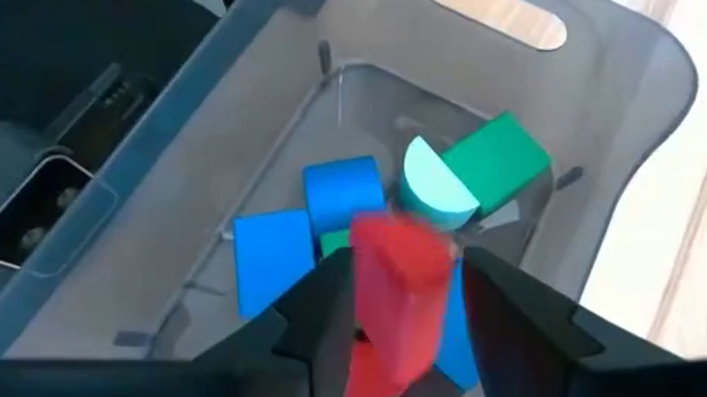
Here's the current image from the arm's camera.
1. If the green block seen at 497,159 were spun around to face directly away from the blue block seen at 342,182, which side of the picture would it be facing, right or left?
right
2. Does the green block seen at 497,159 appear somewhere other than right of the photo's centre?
no
